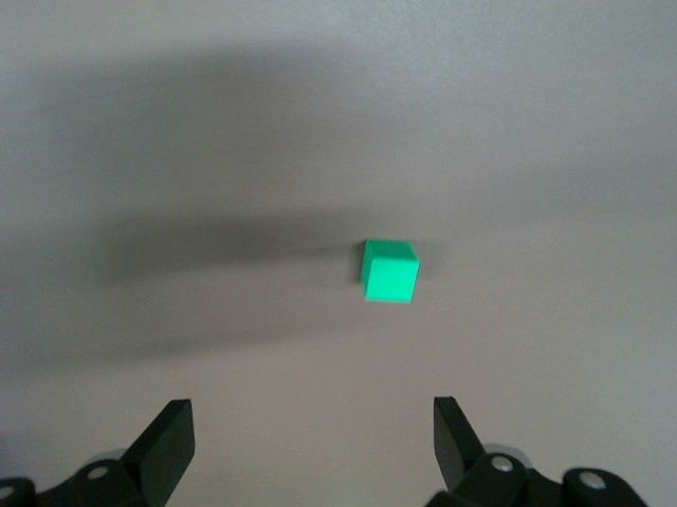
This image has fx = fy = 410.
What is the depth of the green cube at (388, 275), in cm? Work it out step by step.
Physical size ≈ 4.9 cm
Opposite edges: (387, 301), (391, 240)
Size in the image = √((391 − 387)² + (301 − 240)²) = 61 px
Depth = focal length × physical size / size in the image = 410 × 4.9 / 61 = 32.9 cm
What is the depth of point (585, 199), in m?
0.322
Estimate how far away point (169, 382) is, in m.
0.379
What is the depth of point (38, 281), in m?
0.325
